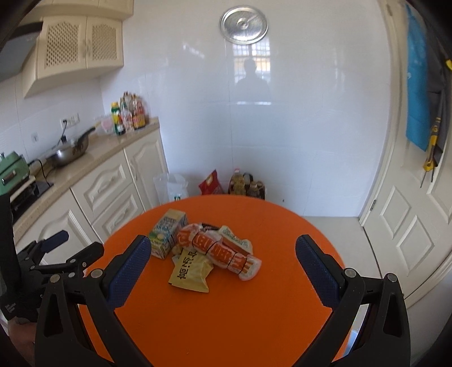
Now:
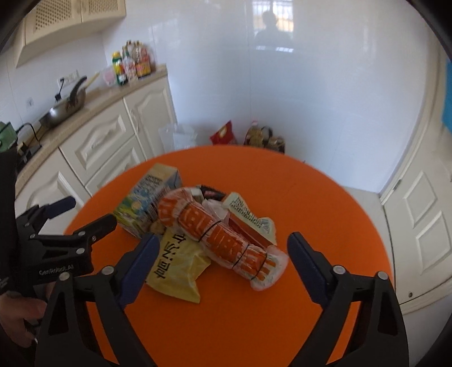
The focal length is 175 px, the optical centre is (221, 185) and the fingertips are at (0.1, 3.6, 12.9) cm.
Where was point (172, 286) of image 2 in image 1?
[190, 283]
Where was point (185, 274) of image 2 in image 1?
[199, 274]
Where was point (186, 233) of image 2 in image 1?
[198, 250]
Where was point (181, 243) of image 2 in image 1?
[194, 257]
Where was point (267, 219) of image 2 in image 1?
[246, 240]
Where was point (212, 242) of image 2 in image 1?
[214, 252]
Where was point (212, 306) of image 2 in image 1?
[216, 293]
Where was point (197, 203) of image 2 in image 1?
[203, 232]
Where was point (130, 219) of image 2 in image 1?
[158, 245]
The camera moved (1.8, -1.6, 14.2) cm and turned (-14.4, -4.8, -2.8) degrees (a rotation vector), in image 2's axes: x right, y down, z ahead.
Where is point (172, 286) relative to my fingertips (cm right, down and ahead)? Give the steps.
Same point in image 1: (190, 283)
Lens distortion: significant, but it mostly cancels in the depth
Corrected for the turn = (190, 283) rotated by (14.4, 4.8, 2.8) degrees = (204, 230)
Parallax in y = 230 - 286 = -56 px
Pixels from centre = 230 - 185 = 45 px
Depth = (focal length * move down - pixels from centre * move ahead) / parallax = (175 * (-1.6) - 45 * 14.2) / (-56) = (-280 - 639) / (-56) = -919 / (-56) = 16.4 cm
Right of the camera ≈ -5.4 cm
Down from the camera ≈ 11.1 cm
Offset = (right, down, depth) - fingertips = (-5.4, 11.1, 16.4) - (0.1, 3.6, 12.9) = (-5.5, 7.5, 3.5) cm
Between the fingers? no
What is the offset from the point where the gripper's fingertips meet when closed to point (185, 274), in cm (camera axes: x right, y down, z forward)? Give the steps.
Same point in image 1: (199, 274)
Lens distortion: significant, but it mostly cancels in the depth
Corrected for the turn = (199, 274) rotated by (14.4, 4.8, 2.8) degrees = (212, 223)
Parallax in y = 223 - 274 = -51 px
Pixels from centre = 223 - 185 = 38 px
Depth = (focal length * move down - pixels from centre * move ahead) / parallax = (175 * (-1.6) - 38 * 14.2) / (-51) = (-280 - 539.6) / (-51) = -819.6 / (-51) = 16.1 cm
Right of the camera ≈ -3.7 cm
Down from the camera ≈ 9.2 cm
Offset = (right, down, depth) - fingertips = (-3.7, 9.2, 16.1) - (0.1, 3.6, 12.9) = (-3.8, 5.6, 3.2) cm
Between the fingers? no
